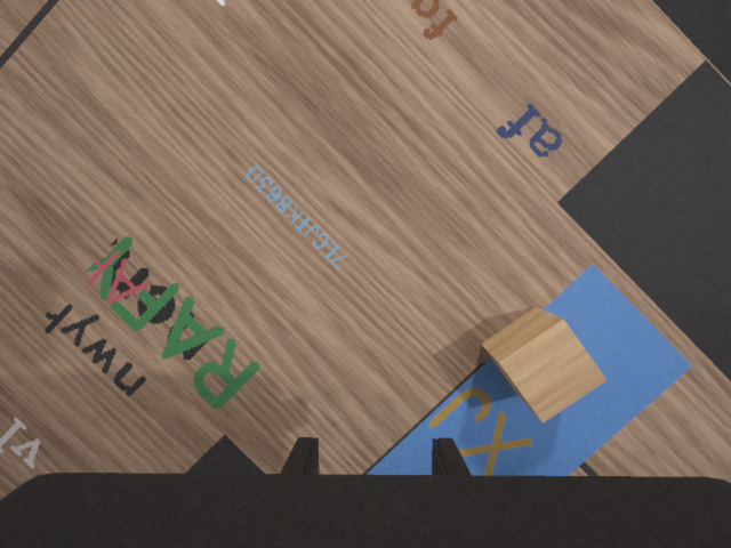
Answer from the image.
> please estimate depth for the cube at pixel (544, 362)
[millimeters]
153 millimeters
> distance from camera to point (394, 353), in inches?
7.2 inches
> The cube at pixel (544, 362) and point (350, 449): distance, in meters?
0.092 meters
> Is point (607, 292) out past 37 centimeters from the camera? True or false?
False
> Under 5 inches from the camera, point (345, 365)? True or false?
False
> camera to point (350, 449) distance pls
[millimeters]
187 millimeters
